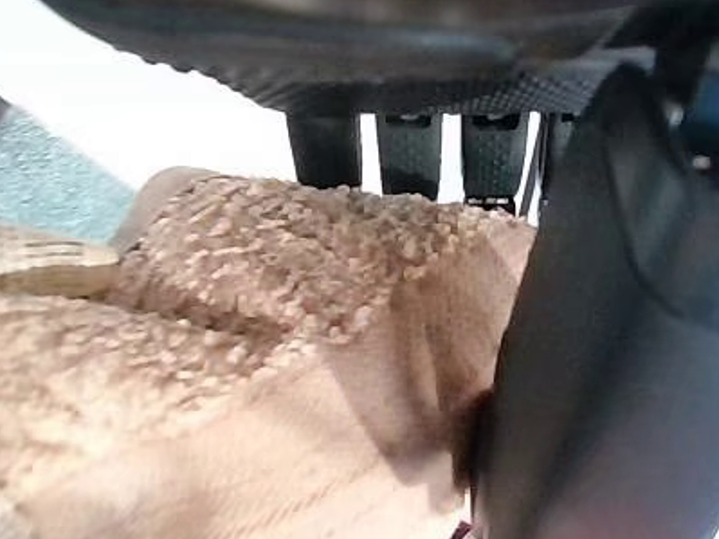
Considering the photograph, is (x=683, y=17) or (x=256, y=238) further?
(x=256, y=238)

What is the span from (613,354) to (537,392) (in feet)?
0.050

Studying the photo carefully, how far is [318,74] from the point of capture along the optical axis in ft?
0.226

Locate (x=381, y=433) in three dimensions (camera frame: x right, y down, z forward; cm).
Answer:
(0.3, 2.5, 8.4)

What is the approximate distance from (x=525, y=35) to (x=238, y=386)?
0.061m

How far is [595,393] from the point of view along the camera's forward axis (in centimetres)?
6.2

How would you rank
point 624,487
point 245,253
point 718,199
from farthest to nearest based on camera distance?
point 245,253, point 624,487, point 718,199

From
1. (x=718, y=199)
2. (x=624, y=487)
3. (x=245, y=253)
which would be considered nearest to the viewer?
(x=718, y=199)

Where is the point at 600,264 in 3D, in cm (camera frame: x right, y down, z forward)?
(2.6, 0.0, 5.7)

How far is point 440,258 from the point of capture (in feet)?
0.274

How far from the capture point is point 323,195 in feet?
0.303

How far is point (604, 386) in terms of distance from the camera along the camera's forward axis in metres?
0.060

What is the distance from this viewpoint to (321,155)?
0.110 metres

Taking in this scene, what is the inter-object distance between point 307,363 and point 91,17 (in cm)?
4.9

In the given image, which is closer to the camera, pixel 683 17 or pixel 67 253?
pixel 683 17

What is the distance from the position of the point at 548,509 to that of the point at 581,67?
60 mm

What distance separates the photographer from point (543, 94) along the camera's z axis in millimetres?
74

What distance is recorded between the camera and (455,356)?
8.5 cm

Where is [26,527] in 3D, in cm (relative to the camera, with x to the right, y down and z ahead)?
(-4.5, 3.5, 8.1)

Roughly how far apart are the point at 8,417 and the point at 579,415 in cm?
8.1

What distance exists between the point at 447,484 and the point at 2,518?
0.207 feet

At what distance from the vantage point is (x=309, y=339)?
81 mm

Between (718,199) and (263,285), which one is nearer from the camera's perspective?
(718,199)
